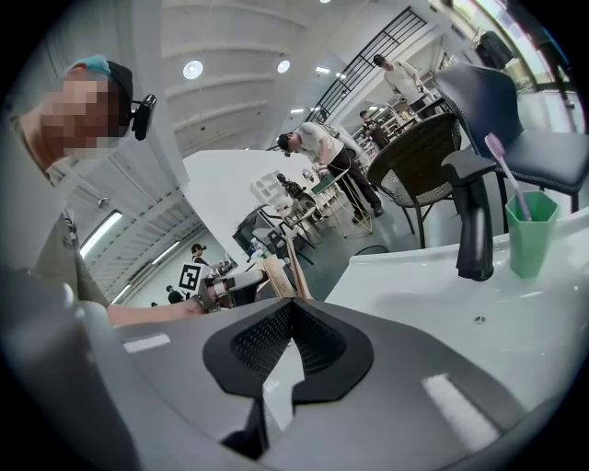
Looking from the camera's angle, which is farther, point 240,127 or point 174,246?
point 240,127

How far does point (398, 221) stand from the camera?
1.117 meters

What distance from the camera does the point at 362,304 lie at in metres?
0.239

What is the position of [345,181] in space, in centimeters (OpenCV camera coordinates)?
(52.9, -54.6, 141.9)

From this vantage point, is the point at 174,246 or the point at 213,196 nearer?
the point at 213,196

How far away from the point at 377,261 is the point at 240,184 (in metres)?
3.199

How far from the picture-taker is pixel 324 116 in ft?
14.309

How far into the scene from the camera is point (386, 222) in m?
1.262

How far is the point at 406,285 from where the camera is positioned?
0.198m

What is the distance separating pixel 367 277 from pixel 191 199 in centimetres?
297.0

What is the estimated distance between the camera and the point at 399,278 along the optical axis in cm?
21.8

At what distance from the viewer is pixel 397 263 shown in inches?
9.70

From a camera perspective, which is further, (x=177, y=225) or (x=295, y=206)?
(x=177, y=225)

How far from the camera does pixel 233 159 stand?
3.041m

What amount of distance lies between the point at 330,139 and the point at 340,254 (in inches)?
48.94

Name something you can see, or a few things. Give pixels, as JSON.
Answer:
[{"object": "purple brush", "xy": [496, 146]}]

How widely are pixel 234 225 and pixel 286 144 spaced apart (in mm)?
1812

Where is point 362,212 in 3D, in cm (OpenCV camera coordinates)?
(78.2, -22.9, 157.1)
